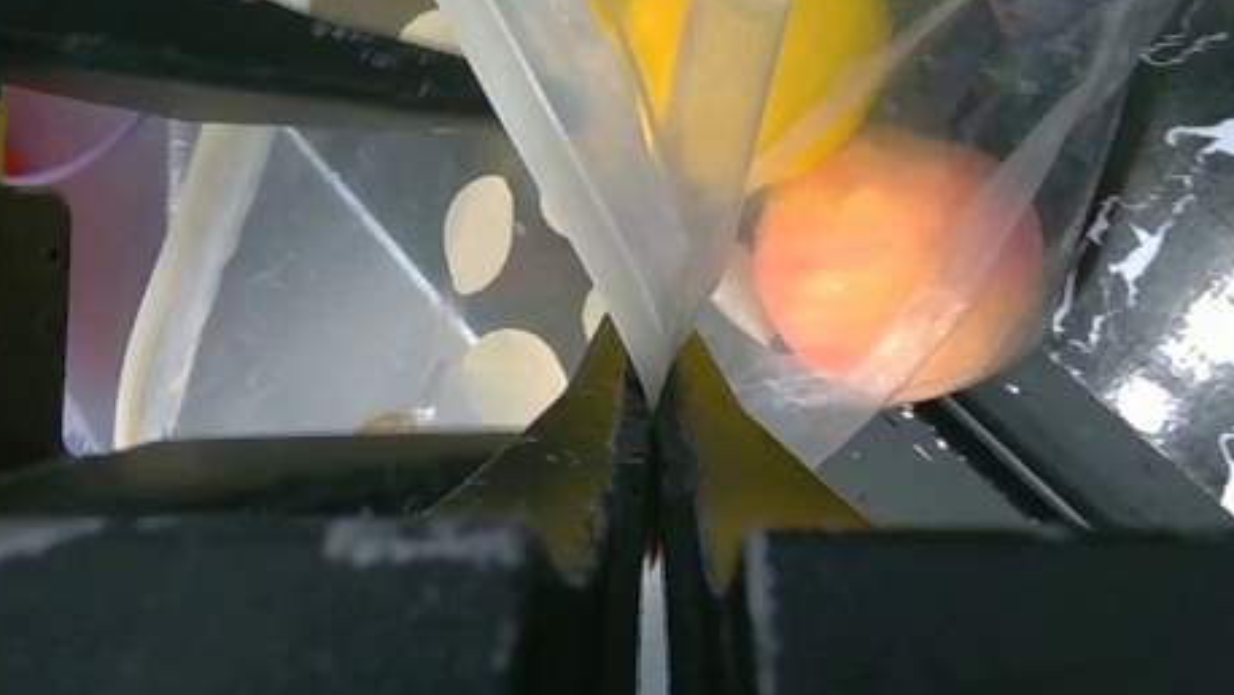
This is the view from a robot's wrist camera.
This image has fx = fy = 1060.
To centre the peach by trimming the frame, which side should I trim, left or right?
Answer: left
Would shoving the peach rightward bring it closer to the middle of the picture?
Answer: no
